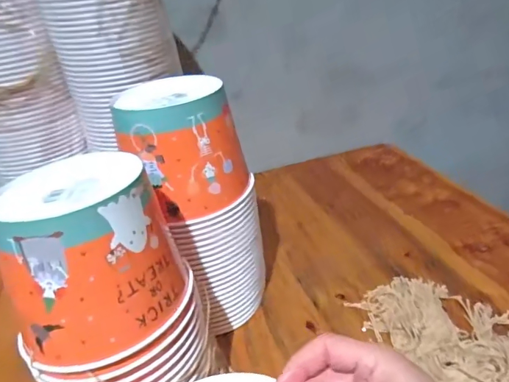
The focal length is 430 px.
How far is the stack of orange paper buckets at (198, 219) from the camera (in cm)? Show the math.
Edge pixels: (152, 80), (236, 329)
Real span ≈ 33.1 cm
Apparent span = √((236 - 152)² + (329 - 80)²) = 263 px
Distance from the camera = focal length · real span / apparent span = 430 · 33.1 / 263 = 54.1 cm
